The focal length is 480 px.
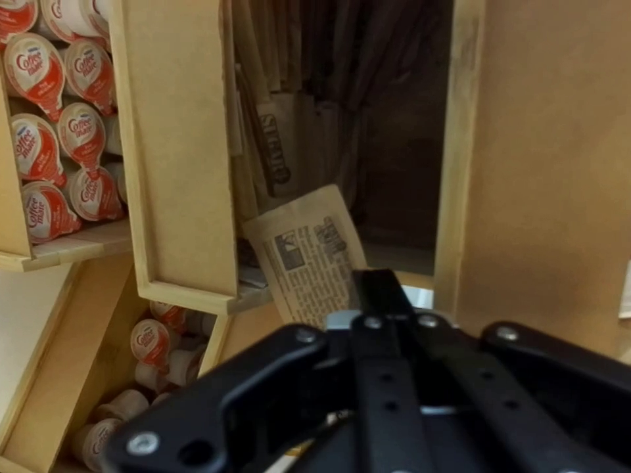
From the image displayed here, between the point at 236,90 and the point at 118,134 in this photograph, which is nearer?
the point at 236,90

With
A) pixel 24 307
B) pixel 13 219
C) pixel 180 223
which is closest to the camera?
pixel 180 223

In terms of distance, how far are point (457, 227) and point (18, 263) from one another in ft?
0.745

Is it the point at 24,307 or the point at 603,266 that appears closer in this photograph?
the point at 603,266

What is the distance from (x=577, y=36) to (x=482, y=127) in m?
0.031

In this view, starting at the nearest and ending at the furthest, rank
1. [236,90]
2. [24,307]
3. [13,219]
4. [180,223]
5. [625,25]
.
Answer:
[625,25] < [236,90] < [180,223] < [13,219] < [24,307]

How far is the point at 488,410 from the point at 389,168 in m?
0.234

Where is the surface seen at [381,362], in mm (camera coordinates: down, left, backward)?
(27, -14, -103)

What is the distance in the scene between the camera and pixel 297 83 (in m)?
0.229

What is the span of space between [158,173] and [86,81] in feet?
0.445

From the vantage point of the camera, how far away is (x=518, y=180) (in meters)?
0.142

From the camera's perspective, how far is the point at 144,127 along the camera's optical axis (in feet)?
0.632

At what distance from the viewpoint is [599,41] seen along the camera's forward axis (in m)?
0.127

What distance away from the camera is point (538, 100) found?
0.135m

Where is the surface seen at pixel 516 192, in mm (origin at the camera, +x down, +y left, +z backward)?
(-13, -58, -143)

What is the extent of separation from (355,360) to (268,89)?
5.35 inches

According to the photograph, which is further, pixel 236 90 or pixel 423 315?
pixel 236 90

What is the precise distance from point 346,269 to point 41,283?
0.762 ft

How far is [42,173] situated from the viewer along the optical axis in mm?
267

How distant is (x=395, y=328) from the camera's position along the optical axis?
127mm

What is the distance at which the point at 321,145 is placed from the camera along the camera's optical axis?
0.866ft

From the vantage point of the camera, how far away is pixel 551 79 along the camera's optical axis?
0.133 meters

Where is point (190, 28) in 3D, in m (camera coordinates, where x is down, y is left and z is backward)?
(-0.075, 0.045, -0.173)
